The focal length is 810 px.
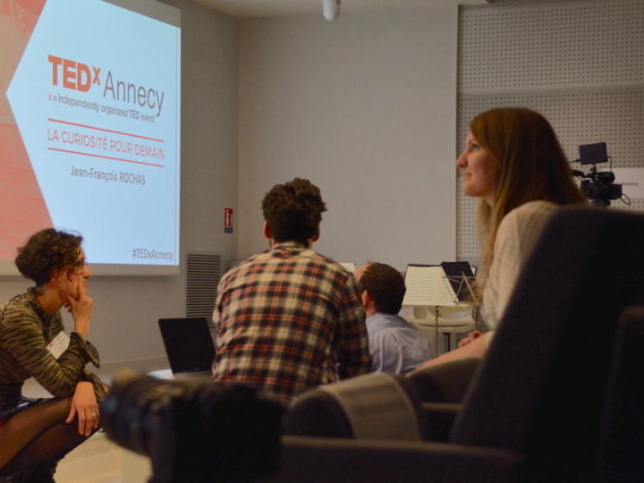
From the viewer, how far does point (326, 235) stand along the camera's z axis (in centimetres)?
726

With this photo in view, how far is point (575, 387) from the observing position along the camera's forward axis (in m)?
1.12

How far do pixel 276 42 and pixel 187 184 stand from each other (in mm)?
1610

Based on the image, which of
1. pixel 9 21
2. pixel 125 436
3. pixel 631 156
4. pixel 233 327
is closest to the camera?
pixel 125 436

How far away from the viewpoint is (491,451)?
40.7 inches

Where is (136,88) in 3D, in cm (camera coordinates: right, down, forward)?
(-143, -118, 619)

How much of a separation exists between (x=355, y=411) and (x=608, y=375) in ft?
1.17

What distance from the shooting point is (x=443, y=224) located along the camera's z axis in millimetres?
6971

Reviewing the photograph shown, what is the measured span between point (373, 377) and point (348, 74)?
6.30 meters

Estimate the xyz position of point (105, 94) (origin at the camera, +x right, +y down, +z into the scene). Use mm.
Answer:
(-1587, -1082, 5911)

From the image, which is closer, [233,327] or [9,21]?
[233,327]

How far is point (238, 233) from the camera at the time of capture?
7.46 meters

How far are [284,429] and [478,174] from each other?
76 centimetres

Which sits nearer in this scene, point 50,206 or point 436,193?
point 50,206

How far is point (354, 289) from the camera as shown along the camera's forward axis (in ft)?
6.87

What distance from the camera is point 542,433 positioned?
1.09 metres

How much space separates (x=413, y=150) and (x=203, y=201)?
1.87 meters

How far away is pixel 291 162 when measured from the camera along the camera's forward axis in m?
7.37

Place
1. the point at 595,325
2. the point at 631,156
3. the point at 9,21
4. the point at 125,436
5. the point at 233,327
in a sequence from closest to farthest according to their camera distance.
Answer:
the point at 125,436 → the point at 595,325 → the point at 233,327 → the point at 9,21 → the point at 631,156

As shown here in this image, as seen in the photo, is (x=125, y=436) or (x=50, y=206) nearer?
(x=125, y=436)

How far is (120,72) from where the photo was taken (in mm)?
6067

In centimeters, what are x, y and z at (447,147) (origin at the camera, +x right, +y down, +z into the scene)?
(107, -80, 699)

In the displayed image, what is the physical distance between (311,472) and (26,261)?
168 cm
